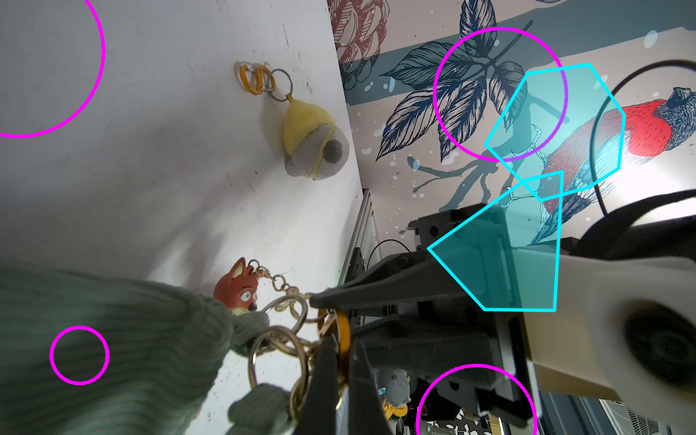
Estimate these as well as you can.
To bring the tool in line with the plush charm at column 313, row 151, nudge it left.
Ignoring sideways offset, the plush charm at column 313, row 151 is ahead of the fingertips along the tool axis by 18.4 cm.
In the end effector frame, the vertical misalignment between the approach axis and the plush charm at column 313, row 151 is 2.9 cm up.
